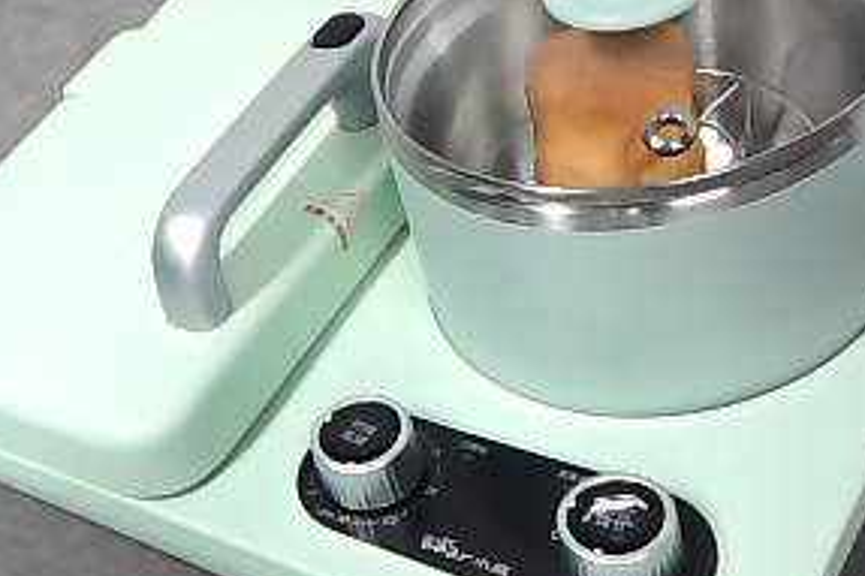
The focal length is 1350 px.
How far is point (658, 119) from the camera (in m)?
0.376
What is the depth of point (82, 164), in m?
0.543
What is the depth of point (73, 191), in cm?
53.3
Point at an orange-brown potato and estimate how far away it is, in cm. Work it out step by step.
Location: (595, 82)
Opposite edges: (532, 112), (691, 98)
Apparent span = √((691 − 532)² + (112 − 98)²) = 160 px
Actual span ≈ 4.6 cm
Depth = focal length × actual span / apparent span = 1350 × 4.6 / 160 = 38.8 cm
